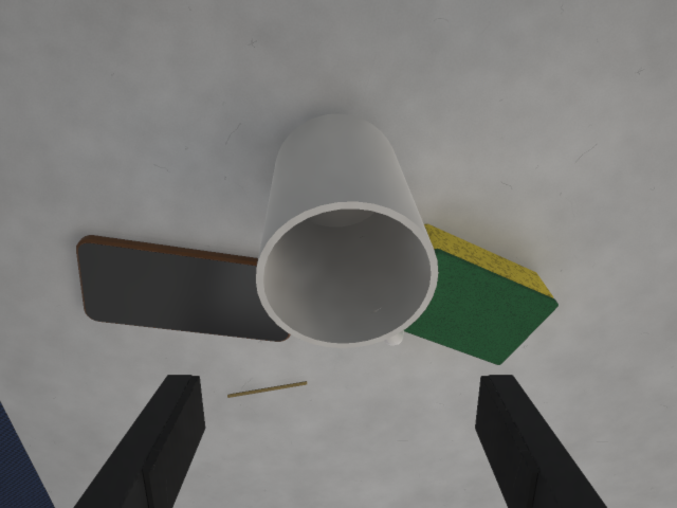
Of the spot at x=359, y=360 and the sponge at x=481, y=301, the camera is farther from the spot at x=359, y=360.
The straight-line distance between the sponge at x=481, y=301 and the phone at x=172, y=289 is 0.208 meters.
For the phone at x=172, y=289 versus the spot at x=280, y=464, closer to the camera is the phone at x=172, y=289.
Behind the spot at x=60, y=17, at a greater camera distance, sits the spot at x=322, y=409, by 0.178 meters.
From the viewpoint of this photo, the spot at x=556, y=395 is 0.408 meters away.
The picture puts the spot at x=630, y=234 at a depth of 0.315 meters.
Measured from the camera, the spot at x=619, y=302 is 0.349 meters away.
